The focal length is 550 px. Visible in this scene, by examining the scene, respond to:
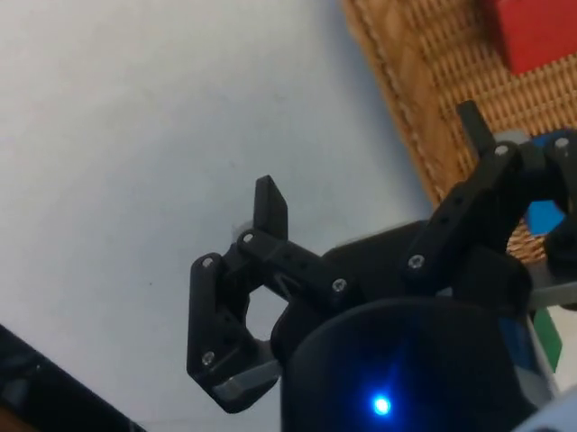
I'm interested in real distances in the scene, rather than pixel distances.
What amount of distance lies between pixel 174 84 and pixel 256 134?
71 mm

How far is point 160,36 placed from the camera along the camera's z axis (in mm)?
380

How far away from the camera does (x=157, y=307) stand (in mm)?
565

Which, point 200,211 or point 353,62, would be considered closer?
point 353,62

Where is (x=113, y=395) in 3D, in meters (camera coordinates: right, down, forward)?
(-0.216, 0.207, 0.674)

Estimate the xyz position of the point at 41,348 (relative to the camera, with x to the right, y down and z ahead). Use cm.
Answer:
(-27.6, 13.7, 61.4)

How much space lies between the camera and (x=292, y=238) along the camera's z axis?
0.499m

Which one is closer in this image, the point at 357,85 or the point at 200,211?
the point at 357,85

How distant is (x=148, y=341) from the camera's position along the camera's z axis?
0.603 meters

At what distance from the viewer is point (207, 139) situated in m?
0.432

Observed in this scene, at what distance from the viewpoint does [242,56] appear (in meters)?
0.387

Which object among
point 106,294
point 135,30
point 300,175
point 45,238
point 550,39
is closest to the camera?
point 550,39

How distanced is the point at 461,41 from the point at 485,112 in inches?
2.32

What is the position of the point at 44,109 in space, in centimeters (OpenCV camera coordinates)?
(-18.5, -8.8, 41.7)

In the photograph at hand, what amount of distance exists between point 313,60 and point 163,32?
0.343 ft

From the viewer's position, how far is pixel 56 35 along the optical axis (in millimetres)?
380

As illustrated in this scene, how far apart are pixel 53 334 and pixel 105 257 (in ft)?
0.465

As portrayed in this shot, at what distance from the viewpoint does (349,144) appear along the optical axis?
0.433 m

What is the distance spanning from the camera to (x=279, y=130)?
16.79 inches

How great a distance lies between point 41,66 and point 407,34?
0.843 feet

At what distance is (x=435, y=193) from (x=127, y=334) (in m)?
0.376

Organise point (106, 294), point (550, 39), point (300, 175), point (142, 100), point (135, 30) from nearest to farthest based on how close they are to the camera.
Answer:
point (550, 39), point (135, 30), point (142, 100), point (300, 175), point (106, 294)

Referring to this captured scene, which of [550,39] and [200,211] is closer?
[550,39]
